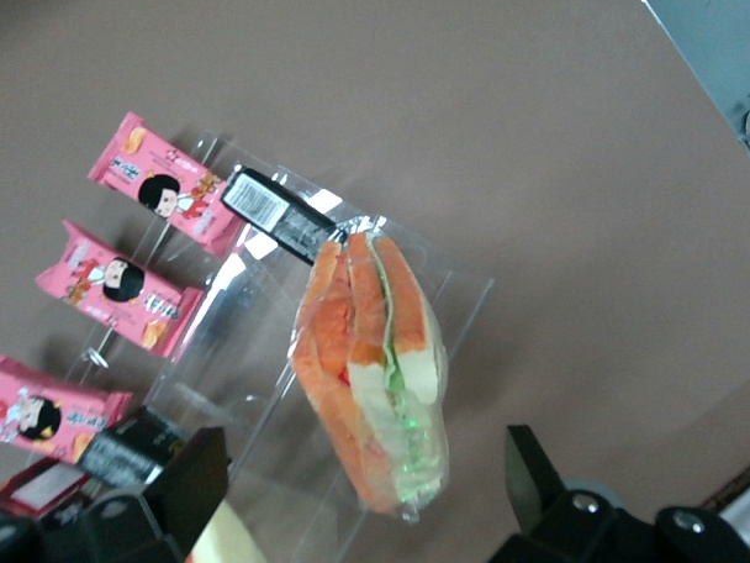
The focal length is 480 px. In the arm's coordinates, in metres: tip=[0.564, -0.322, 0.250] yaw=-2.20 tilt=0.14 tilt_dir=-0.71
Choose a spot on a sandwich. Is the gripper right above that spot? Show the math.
Sandwich: pixel (369, 364)
Spot straight below the gripper: (374, 407)
Gap right in the picture ≈ 0.000 m
Gap up in the picture ≈ 0.021 m
Picture right, in the arm's axes = (cos(yaw), sin(yaw)) = (cos(-2.20), sin(-2.20)) = (-0.589, -0.808)
Picture up, in the arm's axes = (-sin(yaw), cos(yaw)) = (0.808, -0.589)
Move = gap right * picture right + gap up * picture up = 0.000 * (-0.589, -0.808) + 0.021 * (0.808, -0.589) = (0.017, -0.012) m
New position = tip + move = (0.564, -0.322) + (0.017, -0.012) = (0.581, -0.334) m
Length of the move = sqrt(0.017^2 + (-0.012)^2) = 0.021 m
Lined up (within 0.02 m)? 0.021 >= 0.02, so no
